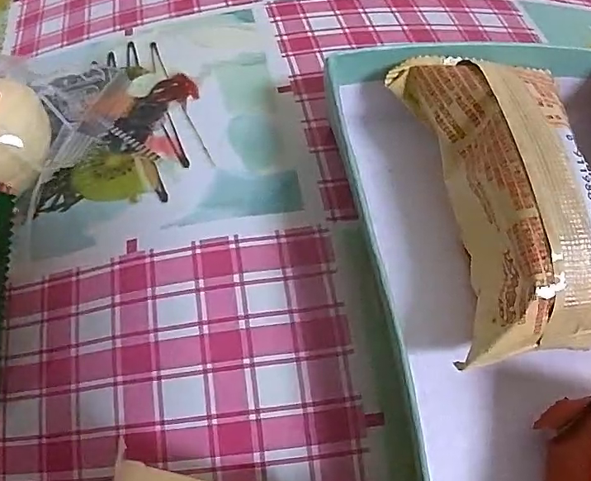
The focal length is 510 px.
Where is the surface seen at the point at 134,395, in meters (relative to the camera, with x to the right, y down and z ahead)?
(-0.045, 0.043, 0.132)

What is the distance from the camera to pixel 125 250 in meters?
0.156

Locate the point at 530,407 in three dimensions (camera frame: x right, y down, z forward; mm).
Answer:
(67, 41, 125)

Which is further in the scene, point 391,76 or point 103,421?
point 391,76

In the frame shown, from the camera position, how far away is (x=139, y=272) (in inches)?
5.95

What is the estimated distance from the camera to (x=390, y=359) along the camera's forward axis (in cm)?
13.7

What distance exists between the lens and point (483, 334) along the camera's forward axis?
119mm

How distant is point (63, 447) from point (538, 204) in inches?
5.60

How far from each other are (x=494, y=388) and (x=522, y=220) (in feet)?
0.152

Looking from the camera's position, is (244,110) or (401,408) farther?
(244,110)

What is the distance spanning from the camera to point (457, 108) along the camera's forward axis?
0.137m

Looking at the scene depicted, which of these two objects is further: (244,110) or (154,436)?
(244,110)

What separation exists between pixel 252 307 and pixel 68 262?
6.4 cm

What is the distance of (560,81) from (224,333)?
0.155m

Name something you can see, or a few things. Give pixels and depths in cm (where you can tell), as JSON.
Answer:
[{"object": "cream pack", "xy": [525, 198], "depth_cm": 11.4}, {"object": "white tray", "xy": [393, 297]}]

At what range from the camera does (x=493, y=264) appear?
0.418 ft

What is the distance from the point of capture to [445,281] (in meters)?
0.143

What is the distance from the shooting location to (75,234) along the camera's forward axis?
6.31 inches
